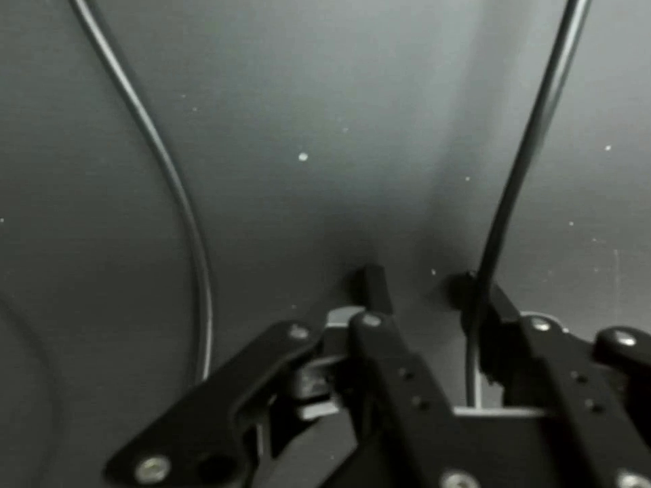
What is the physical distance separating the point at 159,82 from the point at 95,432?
0.414ft

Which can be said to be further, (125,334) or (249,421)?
(125,334)

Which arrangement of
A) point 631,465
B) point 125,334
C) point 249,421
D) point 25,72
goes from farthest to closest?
1. point 125,334
2. point 25,72
3. point 249,421
4. point 631,465

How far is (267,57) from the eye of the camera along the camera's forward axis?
5.98 inches

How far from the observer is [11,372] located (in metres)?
0.176

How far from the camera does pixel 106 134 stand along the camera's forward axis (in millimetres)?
157

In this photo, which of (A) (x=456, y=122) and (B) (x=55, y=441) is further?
(B) (x=55, y=441)

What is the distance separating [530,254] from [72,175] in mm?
153

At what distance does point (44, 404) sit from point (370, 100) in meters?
0.155

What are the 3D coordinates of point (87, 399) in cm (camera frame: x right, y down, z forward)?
(-8.5, 5.6, 18.0)

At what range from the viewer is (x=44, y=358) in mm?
175

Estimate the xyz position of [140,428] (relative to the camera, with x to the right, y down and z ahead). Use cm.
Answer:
(-6.8, 6.8, 18.4)

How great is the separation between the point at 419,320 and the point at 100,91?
0.127 meters

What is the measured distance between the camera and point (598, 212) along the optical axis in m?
0.167

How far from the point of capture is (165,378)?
179 mm

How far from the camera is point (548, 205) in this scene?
0.166 metres

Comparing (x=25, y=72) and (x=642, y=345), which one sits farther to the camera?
(x=25, y=72)

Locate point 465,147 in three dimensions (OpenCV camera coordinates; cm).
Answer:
(4.5, -3.1, 16.0)

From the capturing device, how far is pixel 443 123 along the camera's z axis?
158 mm

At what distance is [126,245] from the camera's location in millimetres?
166

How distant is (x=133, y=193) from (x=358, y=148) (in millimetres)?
74

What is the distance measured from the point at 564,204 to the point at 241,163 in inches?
4.27

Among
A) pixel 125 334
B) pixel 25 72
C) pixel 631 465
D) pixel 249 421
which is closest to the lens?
pixel 631 465
